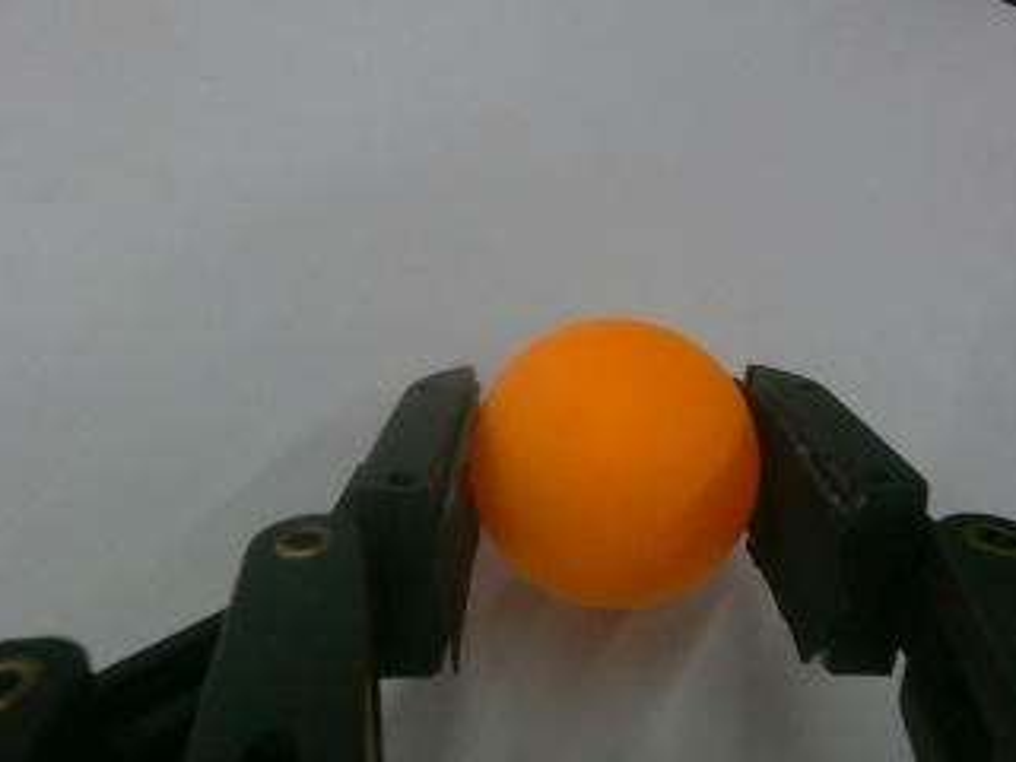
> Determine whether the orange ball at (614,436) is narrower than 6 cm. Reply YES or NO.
YES.
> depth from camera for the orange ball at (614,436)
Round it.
About 7 cm.
